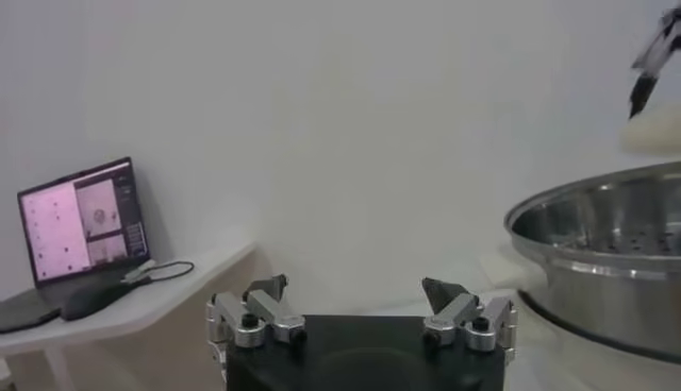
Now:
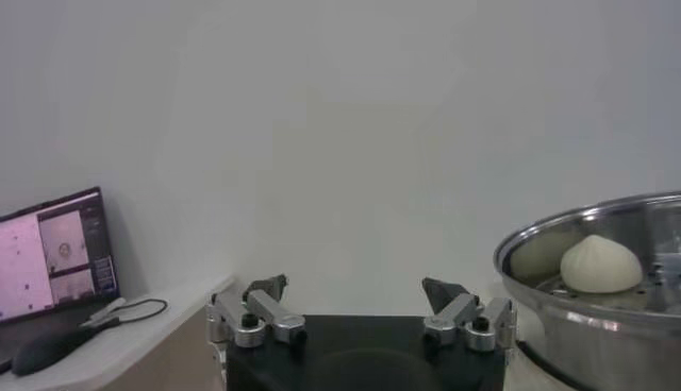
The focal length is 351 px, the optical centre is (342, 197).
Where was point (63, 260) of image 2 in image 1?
[98, 226]
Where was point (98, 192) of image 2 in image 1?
[129, 162]
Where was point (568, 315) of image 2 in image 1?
[573, 265]
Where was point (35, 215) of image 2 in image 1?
[72, 183]
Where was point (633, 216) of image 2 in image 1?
[646, 185]
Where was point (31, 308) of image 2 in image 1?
[70, 269]
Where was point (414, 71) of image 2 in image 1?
[433, 45]
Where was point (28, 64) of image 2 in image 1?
[63, 39]
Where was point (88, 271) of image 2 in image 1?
[121, 236]
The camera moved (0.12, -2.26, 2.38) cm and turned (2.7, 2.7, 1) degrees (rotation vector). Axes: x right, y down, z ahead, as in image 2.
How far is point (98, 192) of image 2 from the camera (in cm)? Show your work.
In image 1: (129, 162)
Lens distortion: small
Corrected for the turn = (129, 162) rotated by (-2.7, -2.7, -1) degrees = (106, 182)
Shift in y = 182 - 192 = -10 px
Pixels from centre = 182 - 197 = -15 px
Depth = (focal length * move down - pixels from centre * move ahead) / shift = (351 * (-2.26) - (-15) * 2.38) / (-10) = (-793.26 - (-35.7)) / (-10) = -757.56 / (-10) = 75.8 cm
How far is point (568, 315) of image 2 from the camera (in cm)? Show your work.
In image 1: (573, 265)
Lens distortion: small
Corrected for the turn = (573, 265) rotated by (-2.7, -2.7, -1) degrees = (553, 276)
Shift in y = 276 - 315 = -39 px
Pixels from centre = 276 - 197 = 79 px
Depth = (focal length * move down - pixels from centre * move ahead) / shift = (351 * (-2.26) - 79 * 2.38) / (-39) = (-793.26 - 188.02) / (-39) = -981.28 / (-39) = 25.2 cm
